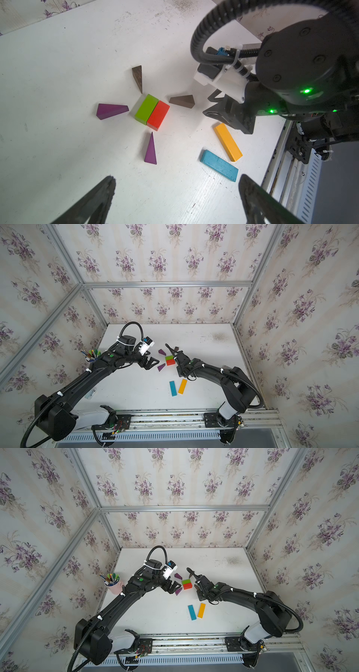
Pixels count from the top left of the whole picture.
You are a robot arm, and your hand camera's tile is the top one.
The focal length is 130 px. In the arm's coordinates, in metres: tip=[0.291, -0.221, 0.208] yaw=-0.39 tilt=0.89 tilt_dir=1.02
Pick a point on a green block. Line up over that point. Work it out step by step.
Green block: at (146, 108)
Where the gripper would land: (160, 172)
Error right in the picture ≈ -0.039 m
Error up in the picture ≈ 0.126 m
Picture right, in the arm's axes = (cos(yaw), sin(yaw)) = (cos(-0.39), sin(-0.39)) = (0.925, -0.380)
Picture up, in the arm's axes = (-sin(yaw), cos(yaw)) = (0.380, 0.925)
Move = error right × picture right + error up × picture up = -0.039 × (0.925, -0.380) + 0.126 × (0.380, 0.925) = (0.012, 0.131) m
Target = tip + move = (0.291, -0.221) + (0.012, 0.131) = (0.303, -0.090) m
Distance to move = √(0.012² + 0.131²) = 0.132 m
Lined up to begin with (within 0.02 m)? 0.132 ≥ 0.02, so no
